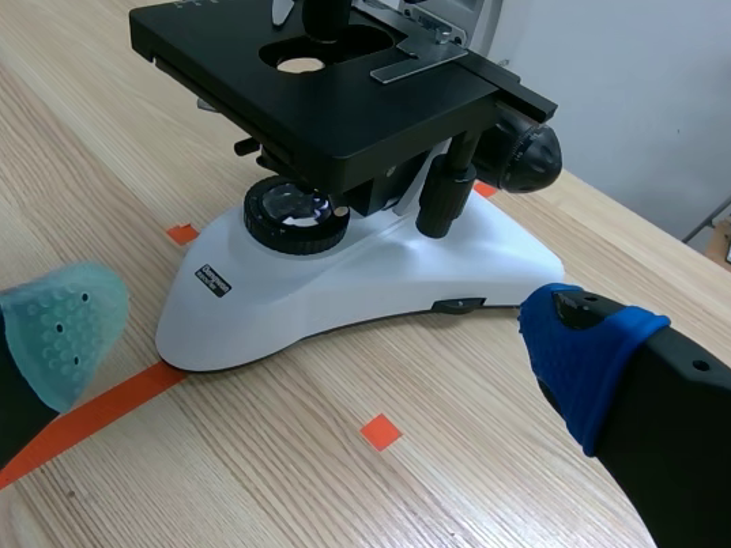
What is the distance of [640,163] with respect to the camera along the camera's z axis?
53.96 inches

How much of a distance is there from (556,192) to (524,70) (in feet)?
2.722

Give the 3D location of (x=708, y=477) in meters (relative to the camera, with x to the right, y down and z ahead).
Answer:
(0.047, 0.028, 0.071)

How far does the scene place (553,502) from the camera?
32.1 cm

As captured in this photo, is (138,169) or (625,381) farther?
(138,169)

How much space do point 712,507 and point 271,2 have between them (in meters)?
0.289

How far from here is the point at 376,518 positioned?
29.3 centimetres

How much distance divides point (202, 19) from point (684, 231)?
5.070ft

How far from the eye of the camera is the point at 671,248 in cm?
53.3

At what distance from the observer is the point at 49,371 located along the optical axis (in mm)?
95

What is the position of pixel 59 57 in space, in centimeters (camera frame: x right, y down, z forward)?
(-31.8, -22.5, 55.2)

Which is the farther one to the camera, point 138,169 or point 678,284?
point 678,284

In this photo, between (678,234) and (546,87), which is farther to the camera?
(678,234)

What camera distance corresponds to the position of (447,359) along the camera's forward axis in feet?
1.247

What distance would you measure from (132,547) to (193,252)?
0.165 meters

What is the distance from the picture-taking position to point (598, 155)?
1.379 m

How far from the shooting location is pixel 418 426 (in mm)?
338

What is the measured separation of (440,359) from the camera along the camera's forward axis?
379 millimetres

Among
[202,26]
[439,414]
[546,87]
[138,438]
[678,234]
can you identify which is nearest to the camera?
[202,26]

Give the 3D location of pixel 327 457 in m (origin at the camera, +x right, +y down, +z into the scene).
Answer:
(-0.023, 0.109, 0.312)

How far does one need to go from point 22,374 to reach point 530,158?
0.292 meters

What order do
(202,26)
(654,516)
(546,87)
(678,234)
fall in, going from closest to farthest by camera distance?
(654,516) → (202,26) → (546,87) → (678,234)

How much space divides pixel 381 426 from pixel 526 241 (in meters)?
0.180
